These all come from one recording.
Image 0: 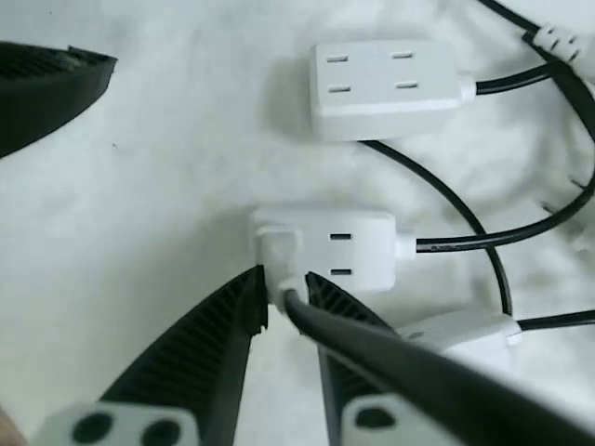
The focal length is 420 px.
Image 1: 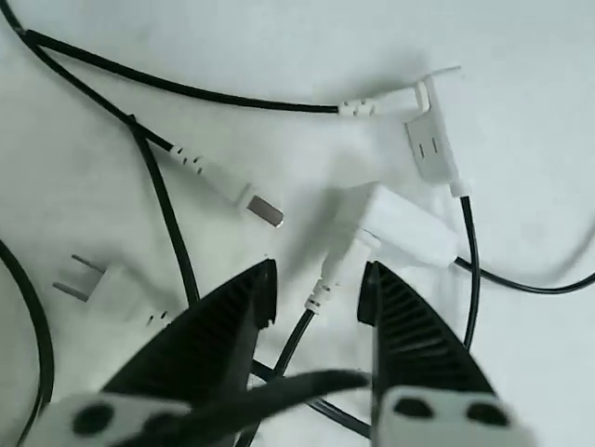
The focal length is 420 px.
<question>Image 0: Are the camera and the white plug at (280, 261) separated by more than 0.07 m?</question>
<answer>yes</answer>
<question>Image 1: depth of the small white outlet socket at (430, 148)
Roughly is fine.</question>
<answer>0.19 m from the camera.</answer>
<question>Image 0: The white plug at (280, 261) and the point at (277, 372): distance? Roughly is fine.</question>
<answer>0.05 m</answer>
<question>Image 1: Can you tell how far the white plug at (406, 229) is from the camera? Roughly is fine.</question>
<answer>About 0.18 m.</answer>
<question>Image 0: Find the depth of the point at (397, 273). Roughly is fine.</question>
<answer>The depth is 0.16 m.</answer>
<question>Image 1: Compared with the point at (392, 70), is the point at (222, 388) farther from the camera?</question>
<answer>no</answer>
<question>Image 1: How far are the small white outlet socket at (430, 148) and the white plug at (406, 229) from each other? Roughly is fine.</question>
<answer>My estimate is 0.04 m.</answer>
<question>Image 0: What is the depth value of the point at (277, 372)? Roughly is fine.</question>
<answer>The camera is 0.16 m from the point at (277, 372).</answer>
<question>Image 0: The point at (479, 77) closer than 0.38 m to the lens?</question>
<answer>yes</answer>
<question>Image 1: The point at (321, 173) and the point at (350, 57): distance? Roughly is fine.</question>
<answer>It comes to 0.06 m.</answer>
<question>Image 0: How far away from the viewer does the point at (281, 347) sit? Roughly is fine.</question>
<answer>0.16 m.</answer>
